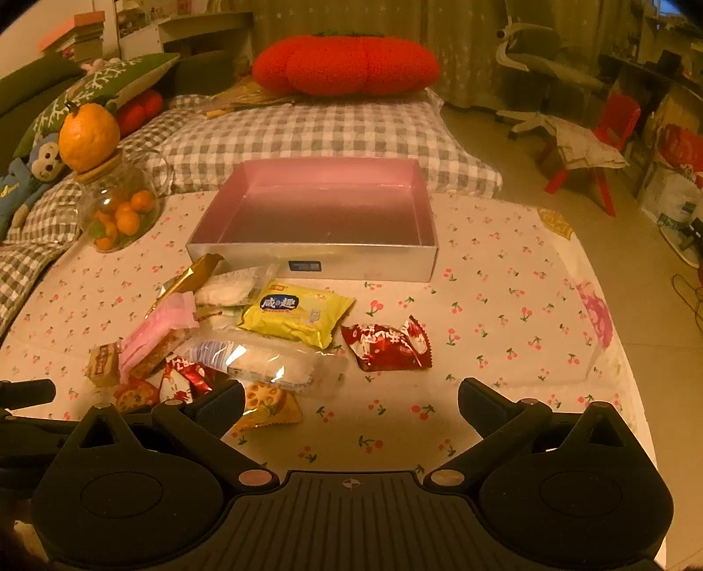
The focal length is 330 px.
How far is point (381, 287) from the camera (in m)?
0.32
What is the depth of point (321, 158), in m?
0.42
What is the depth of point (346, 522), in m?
0.04
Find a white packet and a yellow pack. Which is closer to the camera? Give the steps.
White packet: at (250, 357), depth ≈ 22.8 cm
Yellow pack: at (289, 312), depth ≈ 26.9 cm
Depths: 22.8 < 26.9
Closer: white packet
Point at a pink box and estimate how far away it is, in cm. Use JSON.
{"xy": [333, 217], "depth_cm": 39.5}
